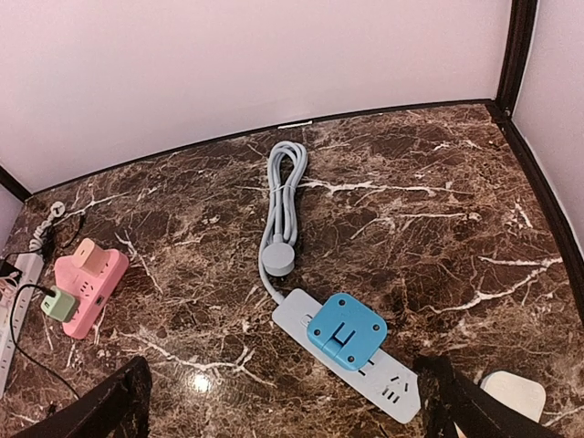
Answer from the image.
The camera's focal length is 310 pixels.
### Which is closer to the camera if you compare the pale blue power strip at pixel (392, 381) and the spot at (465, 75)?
the pale blue power strip at pixel (392, 381)

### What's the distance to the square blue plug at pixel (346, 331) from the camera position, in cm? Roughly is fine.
approximately 26cm

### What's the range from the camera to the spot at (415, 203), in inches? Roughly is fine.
approximately 14in

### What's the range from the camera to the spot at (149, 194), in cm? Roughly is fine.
approximately 51cm

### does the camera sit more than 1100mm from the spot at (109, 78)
no

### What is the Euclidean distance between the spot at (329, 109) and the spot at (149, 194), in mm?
approximately 345mm

